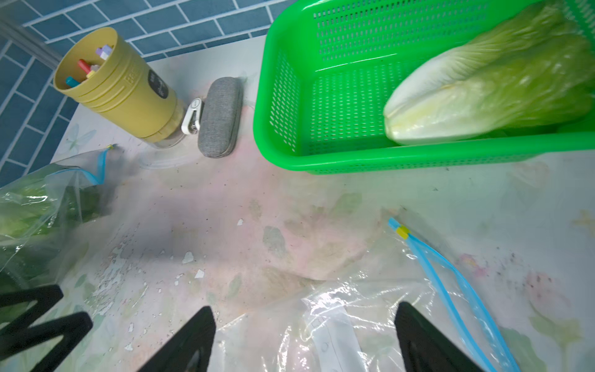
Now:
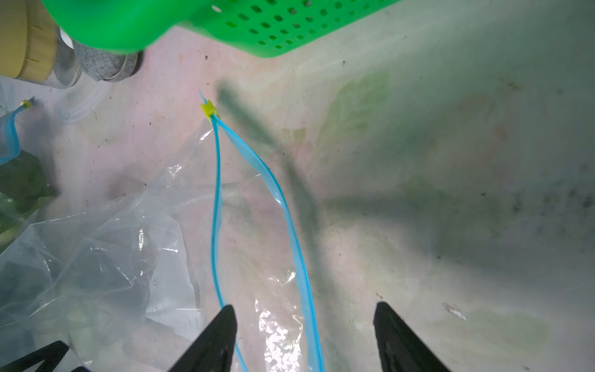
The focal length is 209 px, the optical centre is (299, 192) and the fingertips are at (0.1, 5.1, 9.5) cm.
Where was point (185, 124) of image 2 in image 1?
[251, 191]
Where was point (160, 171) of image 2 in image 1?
[223, 213]
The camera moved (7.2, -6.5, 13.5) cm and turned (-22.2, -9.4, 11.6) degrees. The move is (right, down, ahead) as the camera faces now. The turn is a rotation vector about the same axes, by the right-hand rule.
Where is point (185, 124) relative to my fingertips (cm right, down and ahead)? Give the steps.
In image 1: (251, 191)
Lens distortion: small
Without the rotation = (251, 191) rotated by (22.2, 9.4, -11.6) degrees = (276, 114)
Disparity in x = 276 − 185 = 91 px
Pixels from centre = 276 − 299 = -23 px
Depth = (focal length × move right − pixels from centre × move ahead) ÷ disparity = (209 × 7.2 − (-23) × 13.5) ÷ 91 = (1504.8 − (-310.5)) ÷ 91 = 1815.3 ÷ 91 = 19.9 cm
Right of the camera ≈ -10.9 cm
Down from the camera ≈ -6.1 cm
Offset = (right, down, depth) − fingertips = (-10.9, -6.1, 19.9) − (0.1, 5.1, 9.5) = (-11.0, -11.2, 10.4) cm
Between the fingers? no
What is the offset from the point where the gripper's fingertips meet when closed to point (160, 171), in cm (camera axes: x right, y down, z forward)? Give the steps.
In image 1: (223, 213)
Lens distortion: small
Without the rotation = (223, 213) rotated by (22.2, 9.4, -11.6) degrees = (256, 143)
Disparity in x = 256 − 160 = 96 px
Pixels from centre = 256 − 299 = -43 px
Depth = (focal length × move right − pixels from centre × move ahead) ÷ disparity = (209 × 7.2 − (-43) × 13.5) ÷ 96 = (1504.8 − (-580.5)) ÷ 96 = 2085.3 ÷ 96 = 21.7 cm
Right of the camera ≈ -14.6 cm
Down from the camera ≈ -2.0 cm
Offset = (right, down, depth) − fingertips = (-14.6, -2.0, 21.7) − (0.1, 5.1, 9.5) = (-14.7, -7.1, 12.2) cm
Between the fingers? no
